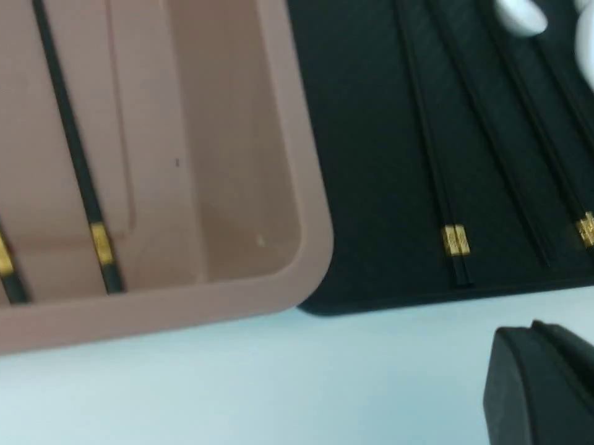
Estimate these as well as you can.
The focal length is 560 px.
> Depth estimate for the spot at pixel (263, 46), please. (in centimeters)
Close to 24cm.
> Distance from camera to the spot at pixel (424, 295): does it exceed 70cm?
No.
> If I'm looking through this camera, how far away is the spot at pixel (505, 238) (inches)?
Approximately 14in.
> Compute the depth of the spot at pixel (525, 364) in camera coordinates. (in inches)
4in or so.
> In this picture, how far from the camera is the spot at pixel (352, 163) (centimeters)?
It's 34cm away.
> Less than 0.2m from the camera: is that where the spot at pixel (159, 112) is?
No.
